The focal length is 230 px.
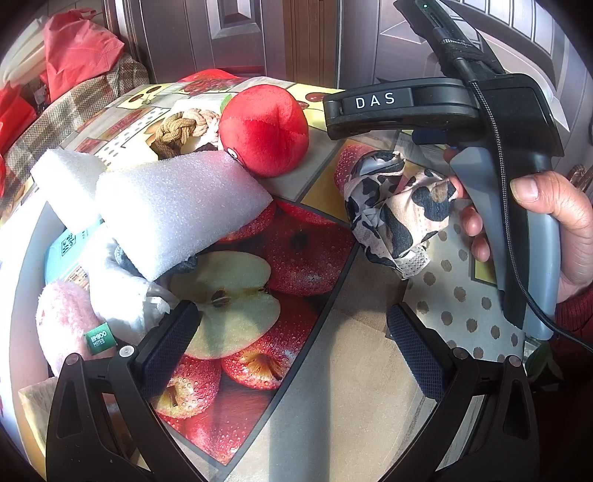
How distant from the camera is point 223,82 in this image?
32.0cm

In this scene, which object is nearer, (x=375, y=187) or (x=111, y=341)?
(x=111, y=341)

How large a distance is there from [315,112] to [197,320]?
24.0cm

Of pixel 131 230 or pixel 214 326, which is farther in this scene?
pixel 214 326

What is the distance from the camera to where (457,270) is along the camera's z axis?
0.12 metres

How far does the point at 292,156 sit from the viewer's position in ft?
0.49

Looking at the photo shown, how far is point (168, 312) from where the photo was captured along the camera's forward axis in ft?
0.28

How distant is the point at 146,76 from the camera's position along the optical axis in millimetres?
482

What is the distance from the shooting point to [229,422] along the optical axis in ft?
0.27

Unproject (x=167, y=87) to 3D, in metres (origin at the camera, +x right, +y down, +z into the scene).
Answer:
(-0.283, -0.349, 0.365)

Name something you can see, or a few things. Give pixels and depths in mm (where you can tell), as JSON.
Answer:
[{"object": "crumpled spotted cloth", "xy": [398, 211], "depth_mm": 100}, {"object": "brown knotted rope", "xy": [182, 130]}, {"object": "fruit-print tablecloth", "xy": [297, 371], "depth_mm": 98}, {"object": "big white foam block", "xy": [178, 208], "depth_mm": 88}, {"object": "red plush ball", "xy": [265, 130], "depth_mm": 129}]

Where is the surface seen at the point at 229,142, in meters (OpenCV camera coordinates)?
(-0.041, -0.064, 0.132)

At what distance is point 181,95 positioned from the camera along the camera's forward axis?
1.017ft

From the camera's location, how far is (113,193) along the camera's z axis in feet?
0.24

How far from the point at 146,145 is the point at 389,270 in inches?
11.66

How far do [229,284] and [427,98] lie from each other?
5.34 inches

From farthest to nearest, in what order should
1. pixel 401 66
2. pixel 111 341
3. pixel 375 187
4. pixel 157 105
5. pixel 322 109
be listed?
pixel 401 66
pixel 157 105
pixel 322 109
pixel 375 187
pixel 111 341

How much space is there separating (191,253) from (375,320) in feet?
0.32
